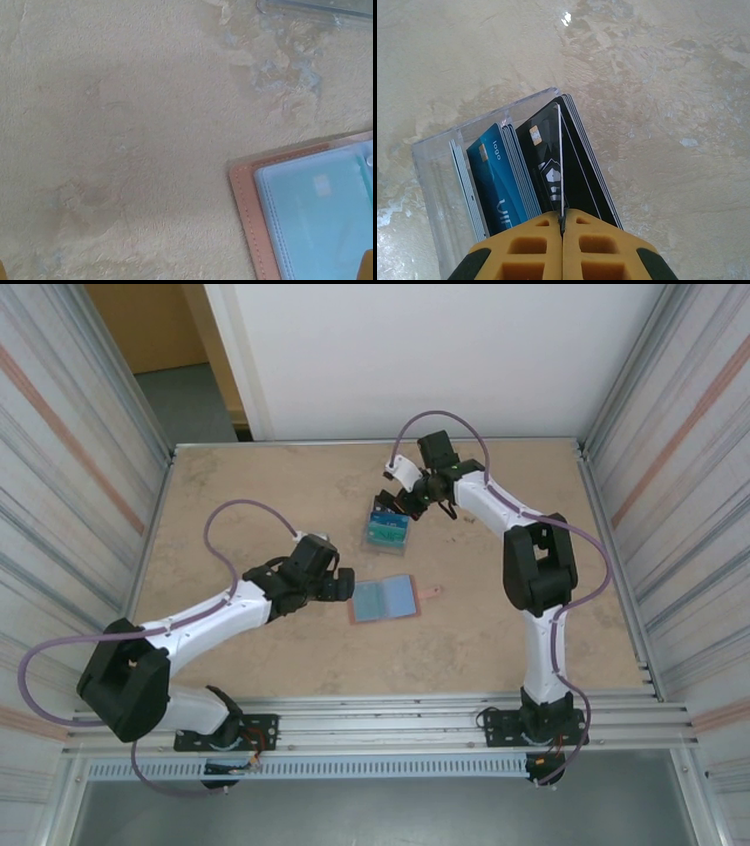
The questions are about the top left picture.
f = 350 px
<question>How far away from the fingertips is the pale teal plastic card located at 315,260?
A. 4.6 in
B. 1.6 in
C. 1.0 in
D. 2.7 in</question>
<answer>A. 4.6 in</answer>
